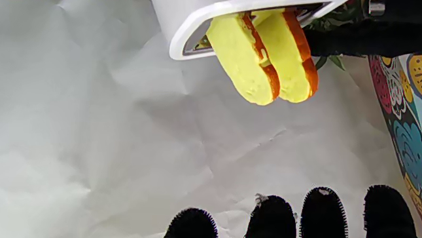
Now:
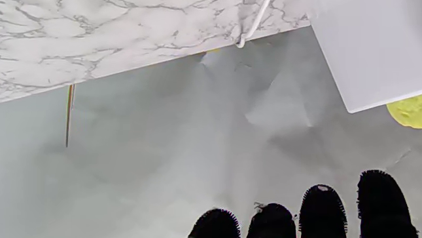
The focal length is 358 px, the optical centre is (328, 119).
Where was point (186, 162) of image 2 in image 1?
[24, 113]
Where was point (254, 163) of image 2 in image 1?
[114, 125]
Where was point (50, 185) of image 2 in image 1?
out of view
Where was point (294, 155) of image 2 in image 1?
[162, 121]
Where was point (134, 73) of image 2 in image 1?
out of view
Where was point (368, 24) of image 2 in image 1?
out of view
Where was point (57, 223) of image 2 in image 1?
out of view
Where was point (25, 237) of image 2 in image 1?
out of view
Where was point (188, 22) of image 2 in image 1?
out of view
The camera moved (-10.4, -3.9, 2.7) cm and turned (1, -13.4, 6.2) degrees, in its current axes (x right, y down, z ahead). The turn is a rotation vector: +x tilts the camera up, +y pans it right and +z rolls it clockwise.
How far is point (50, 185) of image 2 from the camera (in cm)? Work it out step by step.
Match in image 1: out of view, so can't triangulate
Depth: about 62.7 cm
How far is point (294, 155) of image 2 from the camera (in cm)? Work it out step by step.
Match in image 1: (162, 121)
Lens distortion: small
Without the rotation = (162, 121) rotated by (-1, 13.4, -6.2) degrees = (256, 139)
Shift in x = 256 - 294 = -38 px
Pixels from centre = 256 - 328 = -72 px
Depth = (focal length * move right - pixels from centre * move ahead) / shift = (358 * (-10.4) - (-72) * 2.7) / (-38) = (-3723.2 - (-194.4)) / (-38) = -3528.8 / (-38) = 92.9 cm
